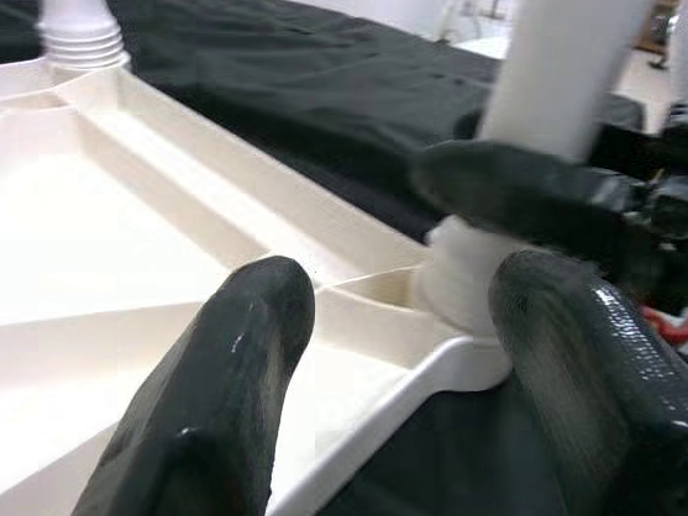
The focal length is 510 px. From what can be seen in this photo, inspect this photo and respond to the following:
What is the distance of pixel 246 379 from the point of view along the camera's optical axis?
6.3 cm

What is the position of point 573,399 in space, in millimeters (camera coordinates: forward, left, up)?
(67, -32, -19)

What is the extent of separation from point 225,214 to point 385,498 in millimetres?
158

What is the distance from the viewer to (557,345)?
7.2 centimetres

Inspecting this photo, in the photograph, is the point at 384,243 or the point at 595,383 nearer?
the point at 595,383

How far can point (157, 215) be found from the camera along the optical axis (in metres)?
0.260

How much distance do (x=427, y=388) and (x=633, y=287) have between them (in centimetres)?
9.0

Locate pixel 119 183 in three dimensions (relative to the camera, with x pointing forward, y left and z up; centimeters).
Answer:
(27.4, 12.1, 4.1)

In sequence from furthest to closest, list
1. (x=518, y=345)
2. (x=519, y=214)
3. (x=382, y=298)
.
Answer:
(x=382, y=298) > (x=519, y=214) > (x=518, y=345)

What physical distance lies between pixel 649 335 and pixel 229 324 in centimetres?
5.6

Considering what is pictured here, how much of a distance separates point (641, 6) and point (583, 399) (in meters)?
0.127

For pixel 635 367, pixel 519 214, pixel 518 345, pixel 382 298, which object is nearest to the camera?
pixel 635 367

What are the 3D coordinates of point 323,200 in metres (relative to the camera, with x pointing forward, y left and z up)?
(0.253, 0.010, 0.029)

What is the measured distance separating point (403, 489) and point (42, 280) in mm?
173

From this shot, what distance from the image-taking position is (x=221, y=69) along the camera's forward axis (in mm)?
388

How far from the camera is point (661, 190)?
126 millimetres

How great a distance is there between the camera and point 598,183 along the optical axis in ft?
0.439

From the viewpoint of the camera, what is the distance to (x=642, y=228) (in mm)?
129

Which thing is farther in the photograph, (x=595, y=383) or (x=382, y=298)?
(x=382, y=298)

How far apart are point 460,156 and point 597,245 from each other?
0.049 metres

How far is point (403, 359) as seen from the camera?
0.680ft

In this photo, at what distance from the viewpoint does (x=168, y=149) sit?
313mm

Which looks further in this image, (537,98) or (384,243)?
(384,243)
